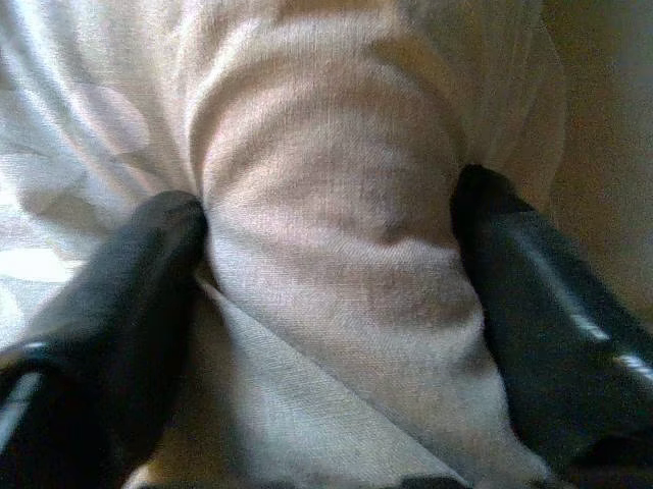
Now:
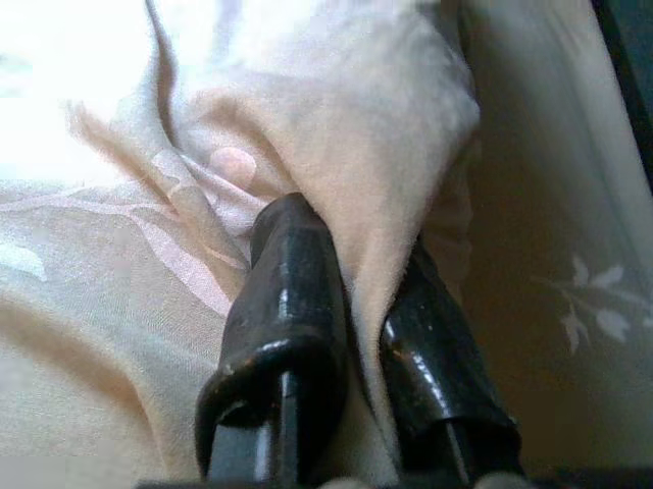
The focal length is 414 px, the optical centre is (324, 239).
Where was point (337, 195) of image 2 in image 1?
moved
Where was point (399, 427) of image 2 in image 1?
on the gripper
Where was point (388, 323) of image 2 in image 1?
moved
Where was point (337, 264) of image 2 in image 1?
moved
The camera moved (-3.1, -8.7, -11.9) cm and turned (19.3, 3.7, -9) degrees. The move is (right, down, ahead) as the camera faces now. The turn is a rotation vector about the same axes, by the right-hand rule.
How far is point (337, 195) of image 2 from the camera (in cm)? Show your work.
In image 1: it moved, so can't triangulate
Depth by eye: about 6.9 cm
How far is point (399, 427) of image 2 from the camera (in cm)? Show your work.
In image 1: it moves with the camera, so can't triangulate
Depth by eye: about 5.6 cm
